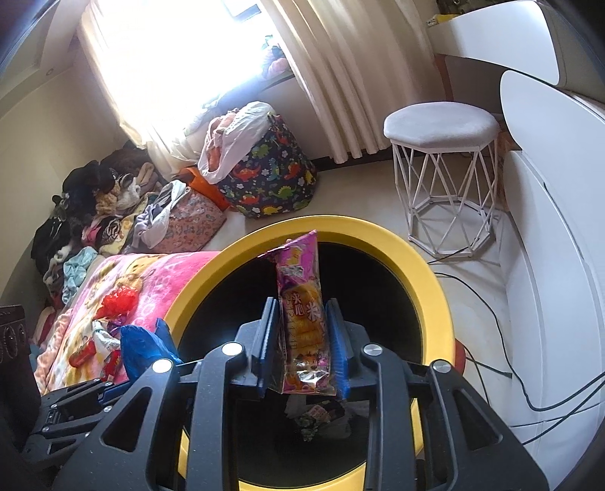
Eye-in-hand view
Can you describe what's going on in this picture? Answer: A black gripper holds a shiny snack packet over a yellow-rimmed bin in a bright room with heaped clothes, a stool and curtains.
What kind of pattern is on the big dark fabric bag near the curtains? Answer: Colourful, cartoon-like printed shapes
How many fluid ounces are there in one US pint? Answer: 16 fluid ounces
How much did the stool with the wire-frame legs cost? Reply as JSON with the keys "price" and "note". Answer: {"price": null, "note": "The photo doesn't show what the stool cost."}
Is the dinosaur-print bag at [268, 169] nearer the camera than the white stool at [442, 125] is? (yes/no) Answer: No.
